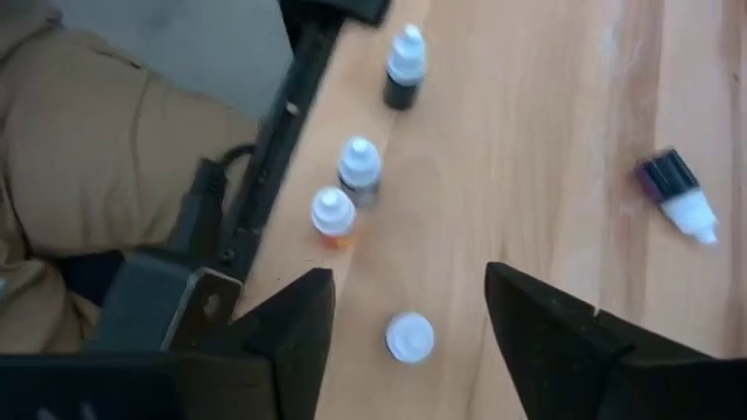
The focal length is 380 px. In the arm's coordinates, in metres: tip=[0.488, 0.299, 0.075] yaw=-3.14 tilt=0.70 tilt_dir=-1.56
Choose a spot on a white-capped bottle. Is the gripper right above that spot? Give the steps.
White-capped bottle: at (409, 336)
Going straight down, the gripper lands at: (399, 300)
Error right in the picture ≈ 0.001 m
Error up in the picture ≈ -0.016 m
Picture right, in the arm's axes = (cos(yaw), sin(yaw)) = (cos(-3.14), sin(-3.14)) = (-1.000, -0.002)
Picture up, in the arm's axes = (-sin(yaw), cos(yaw)) = (0.002, -1.000)
Move = error right * picture right + error up * picture up = 0.001 * (-1.000, -0.002) + (-0.016) * (0.002, -1.000) = (-0.001, 0.016) m
Target = tip + move = (0.488, 0.299) + (-0.001, 0.016) = (0.487, 0.315) m
Distance to move = sqrt((-0.001)^2 + 0.016^2) = 0.016 m
Lined up (within 0.02 m)? 0.016 < 0.02, so yes
